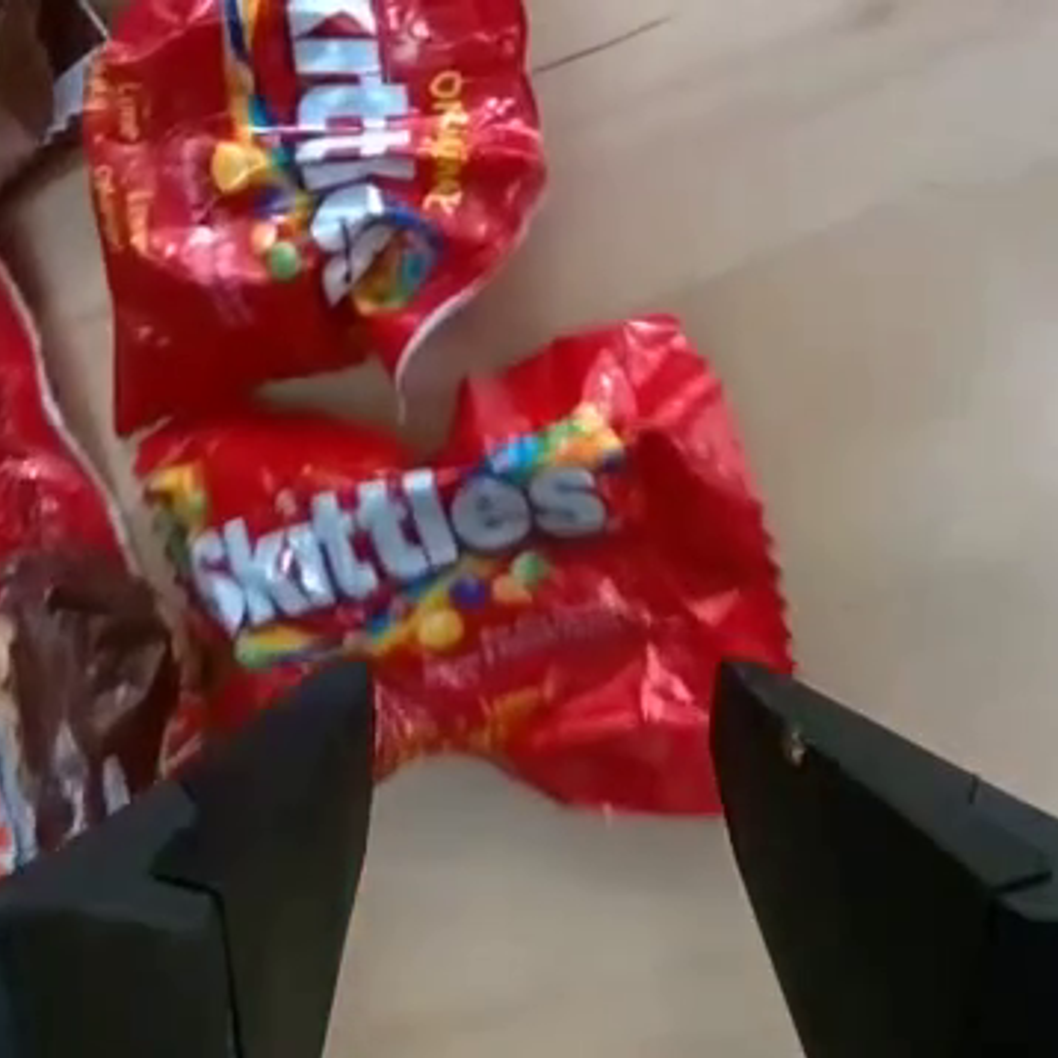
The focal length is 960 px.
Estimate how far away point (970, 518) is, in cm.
12.2
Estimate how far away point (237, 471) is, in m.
0.121
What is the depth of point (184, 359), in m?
0.120
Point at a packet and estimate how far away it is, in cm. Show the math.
Pixel: (542, 571)
Opposite edges: (230, 662), (769, 544)
Span in pixels = √((769 - 230)² + (662 - 544)²) = 552 px
Physical span ≈ 6.9 cm
Depth = focal length × physical span / span in pixels = 960 × 6.9 / 552 = 12.0 cm
